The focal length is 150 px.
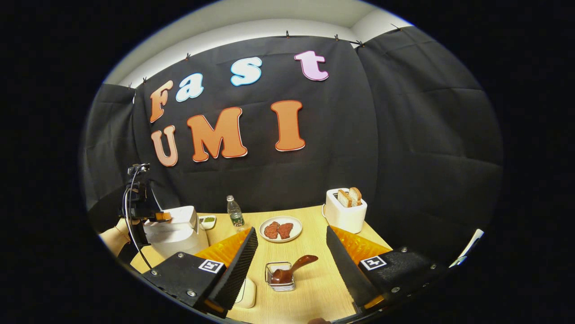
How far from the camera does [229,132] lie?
0.737m

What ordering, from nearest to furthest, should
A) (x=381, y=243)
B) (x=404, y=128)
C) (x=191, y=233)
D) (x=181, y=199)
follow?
(x=191, y=233) → (x=381, y=243) → (x=404, y=128) → (x=181, y=199)

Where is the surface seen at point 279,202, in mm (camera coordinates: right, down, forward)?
(-47, 261, 873)

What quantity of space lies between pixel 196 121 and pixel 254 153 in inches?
16.93

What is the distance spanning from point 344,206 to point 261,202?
21.41 inches

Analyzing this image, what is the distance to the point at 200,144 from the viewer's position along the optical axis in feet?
2.417

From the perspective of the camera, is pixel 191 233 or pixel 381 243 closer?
pixel 191 233

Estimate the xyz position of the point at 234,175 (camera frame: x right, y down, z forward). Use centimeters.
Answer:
(-31.0, 6.9, 81.1)

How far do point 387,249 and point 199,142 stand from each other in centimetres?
91.8

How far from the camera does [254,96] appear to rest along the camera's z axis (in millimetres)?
698

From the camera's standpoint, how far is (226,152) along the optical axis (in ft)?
2.509

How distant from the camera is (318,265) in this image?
1.206 ft

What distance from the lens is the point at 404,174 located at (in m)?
0.586

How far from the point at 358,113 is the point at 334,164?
0.384 meters

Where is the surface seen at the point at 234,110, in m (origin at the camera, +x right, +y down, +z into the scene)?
(-0.290, -0.341, 0.708)

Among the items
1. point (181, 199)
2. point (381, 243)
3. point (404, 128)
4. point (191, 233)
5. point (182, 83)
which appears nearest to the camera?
point (191, 233)

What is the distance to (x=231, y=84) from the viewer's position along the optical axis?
2.198ft

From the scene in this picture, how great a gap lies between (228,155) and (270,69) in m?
0.621

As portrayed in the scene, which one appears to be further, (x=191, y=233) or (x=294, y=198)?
(x=294, y=198)

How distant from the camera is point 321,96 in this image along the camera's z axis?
0.713m

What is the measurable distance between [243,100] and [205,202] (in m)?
0.785

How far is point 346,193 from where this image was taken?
19.97 inches
